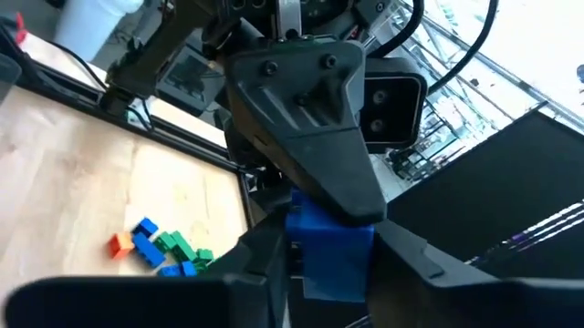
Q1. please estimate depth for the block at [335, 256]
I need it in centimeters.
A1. 8.5 cm

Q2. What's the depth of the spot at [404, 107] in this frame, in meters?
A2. 0.180 m

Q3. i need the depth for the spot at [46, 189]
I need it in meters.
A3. 0.463 m

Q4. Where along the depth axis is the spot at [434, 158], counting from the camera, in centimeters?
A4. 453.1 cm

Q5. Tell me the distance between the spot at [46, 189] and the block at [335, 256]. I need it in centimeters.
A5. 55.1 cm

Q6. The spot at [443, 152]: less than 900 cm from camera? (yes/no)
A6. Yes

